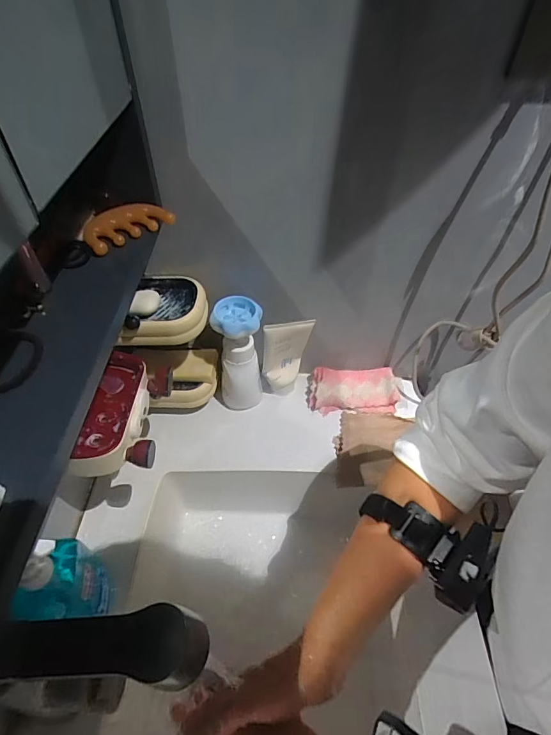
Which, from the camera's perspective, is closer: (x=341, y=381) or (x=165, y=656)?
(x=165, y=656)

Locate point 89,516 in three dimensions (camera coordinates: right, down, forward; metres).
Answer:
(-0.254, 0.203, 0.559)

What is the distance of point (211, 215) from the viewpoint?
55.0 centimetres

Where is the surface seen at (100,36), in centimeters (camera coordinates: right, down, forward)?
(-15.6, -29.3, 36.4)

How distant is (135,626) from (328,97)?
0.491m

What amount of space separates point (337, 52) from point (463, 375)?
306mm

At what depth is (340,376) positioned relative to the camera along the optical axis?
70.5 centimetres

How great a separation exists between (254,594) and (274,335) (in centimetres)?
37.3

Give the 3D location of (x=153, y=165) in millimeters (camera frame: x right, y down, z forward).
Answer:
(-141, -233, 475)

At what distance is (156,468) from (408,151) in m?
0.574

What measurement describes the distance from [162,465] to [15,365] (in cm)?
31.9

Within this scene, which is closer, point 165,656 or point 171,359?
point 165,656

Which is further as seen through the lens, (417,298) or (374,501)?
(417,298)

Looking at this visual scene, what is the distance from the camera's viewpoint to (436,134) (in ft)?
1.837

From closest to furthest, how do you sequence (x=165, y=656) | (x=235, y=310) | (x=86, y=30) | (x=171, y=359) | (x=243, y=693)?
(x=165, y=656)
(x=243, y=693)
(x=86, y=30)
(x=235, y=310)
(x=171, y=359)

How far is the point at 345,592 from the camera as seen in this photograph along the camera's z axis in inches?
13.54

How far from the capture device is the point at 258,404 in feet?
2.253

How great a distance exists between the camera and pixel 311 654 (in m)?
0.329

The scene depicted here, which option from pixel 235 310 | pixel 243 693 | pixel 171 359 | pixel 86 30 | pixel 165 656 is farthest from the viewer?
pixel 171 359

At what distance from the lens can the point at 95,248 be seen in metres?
0.421

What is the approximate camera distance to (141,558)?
1.770 ft

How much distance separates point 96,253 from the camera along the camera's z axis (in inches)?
16.52

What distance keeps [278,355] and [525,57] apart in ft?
1.439
